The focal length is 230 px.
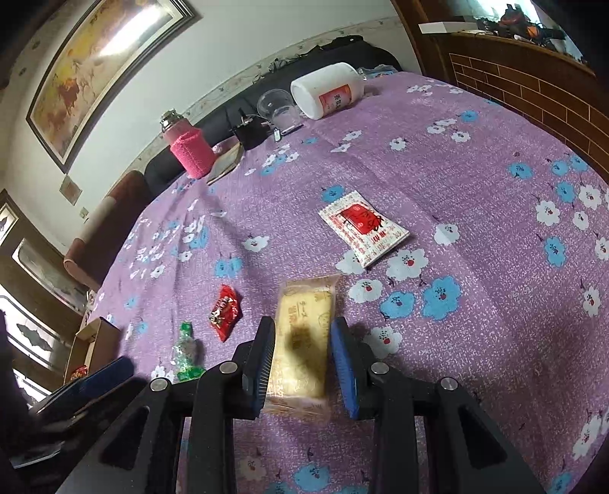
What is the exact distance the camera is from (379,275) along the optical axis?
5.51 inches

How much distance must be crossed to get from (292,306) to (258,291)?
4.6 cm

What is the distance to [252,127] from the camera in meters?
0.41

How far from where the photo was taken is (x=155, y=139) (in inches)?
53.09

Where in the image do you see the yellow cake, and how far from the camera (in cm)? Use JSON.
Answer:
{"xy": [303, 334], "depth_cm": 13.0}

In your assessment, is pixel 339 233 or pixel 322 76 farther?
pixel 322 76

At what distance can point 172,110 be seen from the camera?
0.39 meters

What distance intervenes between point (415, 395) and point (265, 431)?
0.09 meters

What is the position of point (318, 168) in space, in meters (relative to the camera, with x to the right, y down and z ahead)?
(0.019, -0.107, 0.249)

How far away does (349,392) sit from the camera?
7.3 cm

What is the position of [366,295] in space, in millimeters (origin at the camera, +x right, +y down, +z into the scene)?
(39, 20, 136)

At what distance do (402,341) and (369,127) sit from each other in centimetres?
26.4

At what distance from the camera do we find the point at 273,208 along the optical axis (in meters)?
0.24

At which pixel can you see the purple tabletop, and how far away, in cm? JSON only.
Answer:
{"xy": [476, 182], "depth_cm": 13.6}

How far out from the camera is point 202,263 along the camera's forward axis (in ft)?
0.81

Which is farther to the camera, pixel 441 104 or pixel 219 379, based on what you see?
pixel 441 104

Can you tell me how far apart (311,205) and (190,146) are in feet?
1.27

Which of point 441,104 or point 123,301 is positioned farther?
point 123,301

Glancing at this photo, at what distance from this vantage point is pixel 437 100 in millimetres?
222
